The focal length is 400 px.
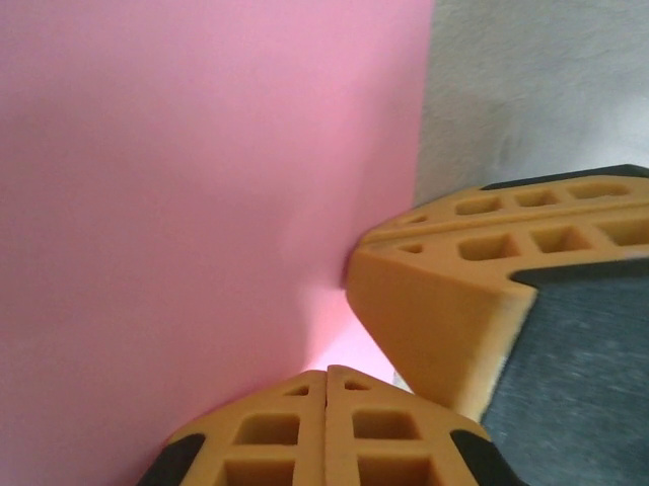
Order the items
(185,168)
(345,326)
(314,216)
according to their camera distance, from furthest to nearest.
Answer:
(345,326)
(314,216)
(185,168)

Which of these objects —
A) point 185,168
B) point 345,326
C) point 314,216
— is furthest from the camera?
point 345,326

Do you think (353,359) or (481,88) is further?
(353,359)

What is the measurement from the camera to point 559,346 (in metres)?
0.061

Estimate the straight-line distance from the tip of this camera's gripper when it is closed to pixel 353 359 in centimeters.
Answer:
2.1

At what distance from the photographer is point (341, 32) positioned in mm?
65

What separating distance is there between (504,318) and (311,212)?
3.9 centimetres

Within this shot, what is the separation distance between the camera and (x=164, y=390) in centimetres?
6.6

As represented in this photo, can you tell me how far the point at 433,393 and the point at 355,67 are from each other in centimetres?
6.1

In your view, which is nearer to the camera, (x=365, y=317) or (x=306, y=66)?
(x=306, y=66)

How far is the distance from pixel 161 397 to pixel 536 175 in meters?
0.125

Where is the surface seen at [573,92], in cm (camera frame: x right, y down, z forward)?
(7.6, -4.4, 11.7)

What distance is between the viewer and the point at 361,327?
11.0 cm

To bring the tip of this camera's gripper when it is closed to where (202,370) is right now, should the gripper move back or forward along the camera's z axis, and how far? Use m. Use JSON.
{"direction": "back", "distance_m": 0.021}

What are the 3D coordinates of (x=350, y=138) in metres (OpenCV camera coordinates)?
(0.006, -0.020, 0.076)

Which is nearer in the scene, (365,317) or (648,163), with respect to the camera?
(365,317)

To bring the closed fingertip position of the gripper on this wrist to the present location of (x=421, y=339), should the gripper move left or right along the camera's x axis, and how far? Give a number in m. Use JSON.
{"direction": "right", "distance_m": 0.018}

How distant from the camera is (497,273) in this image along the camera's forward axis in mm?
63

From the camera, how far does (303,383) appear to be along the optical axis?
0.270 ft

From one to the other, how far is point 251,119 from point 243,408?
2.00 inches

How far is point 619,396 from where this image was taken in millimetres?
62

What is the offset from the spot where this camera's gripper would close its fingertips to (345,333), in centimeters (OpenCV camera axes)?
(0.6, -0.9, 1.1)

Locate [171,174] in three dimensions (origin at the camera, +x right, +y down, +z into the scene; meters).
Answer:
(-0.021, -0.009, 0.056)

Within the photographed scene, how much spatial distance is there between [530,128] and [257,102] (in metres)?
0.088

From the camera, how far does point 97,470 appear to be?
0.061 m

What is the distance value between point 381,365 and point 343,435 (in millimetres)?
66

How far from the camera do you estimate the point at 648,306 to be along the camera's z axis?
5.5 cm
